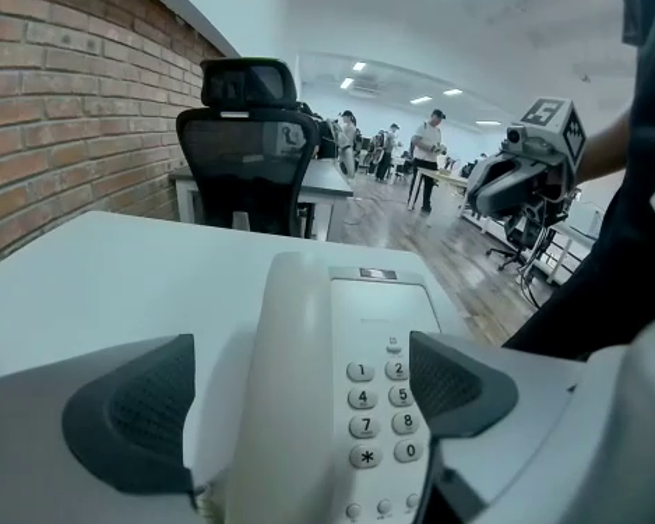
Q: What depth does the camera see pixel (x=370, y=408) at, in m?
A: 0.14
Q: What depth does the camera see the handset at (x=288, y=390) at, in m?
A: 0.11
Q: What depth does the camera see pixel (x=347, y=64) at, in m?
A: 3.20
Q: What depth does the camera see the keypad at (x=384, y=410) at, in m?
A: 0.14
